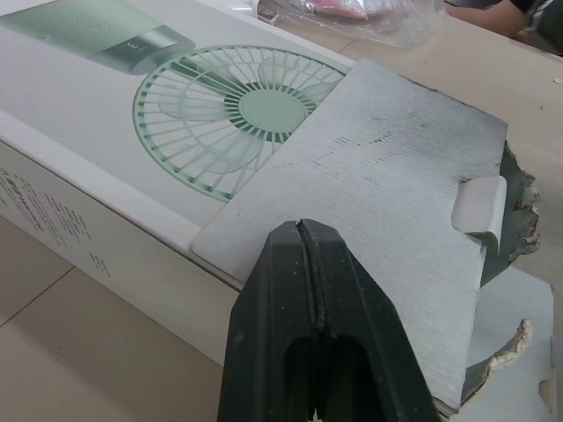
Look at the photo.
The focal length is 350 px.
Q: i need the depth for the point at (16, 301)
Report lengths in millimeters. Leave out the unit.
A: 160
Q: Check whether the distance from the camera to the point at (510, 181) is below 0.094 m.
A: no
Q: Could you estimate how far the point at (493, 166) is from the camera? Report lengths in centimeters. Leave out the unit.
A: 14.8
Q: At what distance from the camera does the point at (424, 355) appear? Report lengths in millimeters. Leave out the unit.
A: 91
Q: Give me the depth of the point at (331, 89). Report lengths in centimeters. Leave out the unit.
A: 17.1
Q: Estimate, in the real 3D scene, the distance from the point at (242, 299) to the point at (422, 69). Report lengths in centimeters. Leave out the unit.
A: 41.4
